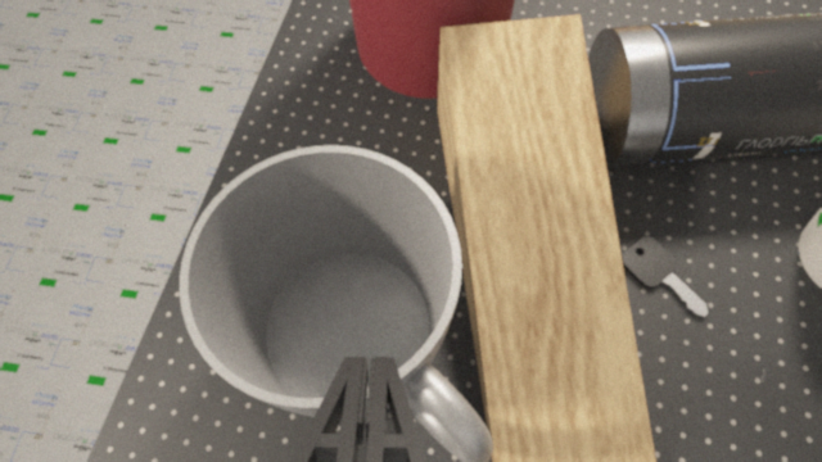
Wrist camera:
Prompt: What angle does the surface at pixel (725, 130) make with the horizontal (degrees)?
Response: 70

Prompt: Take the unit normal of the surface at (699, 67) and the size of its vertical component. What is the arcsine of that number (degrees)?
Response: 71

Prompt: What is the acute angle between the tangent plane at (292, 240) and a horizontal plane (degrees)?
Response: 84

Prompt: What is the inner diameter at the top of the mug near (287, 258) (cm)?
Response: 7.8

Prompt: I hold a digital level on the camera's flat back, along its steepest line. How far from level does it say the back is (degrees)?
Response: 26

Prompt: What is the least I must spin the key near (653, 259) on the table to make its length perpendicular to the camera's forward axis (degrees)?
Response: 52

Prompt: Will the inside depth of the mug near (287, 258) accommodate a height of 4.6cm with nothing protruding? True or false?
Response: True

